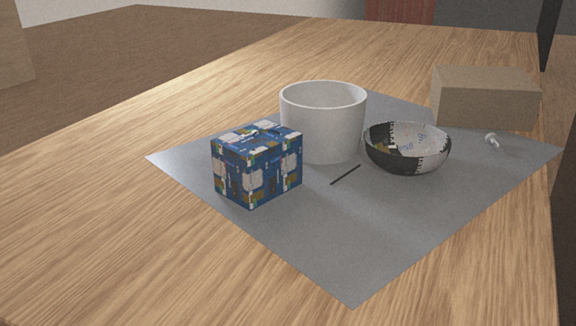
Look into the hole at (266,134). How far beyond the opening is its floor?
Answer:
~4 millimetres
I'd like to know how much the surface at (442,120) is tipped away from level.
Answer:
~90 deg
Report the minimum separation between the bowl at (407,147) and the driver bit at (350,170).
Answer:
~17 millimetres
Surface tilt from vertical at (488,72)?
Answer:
~90 deg
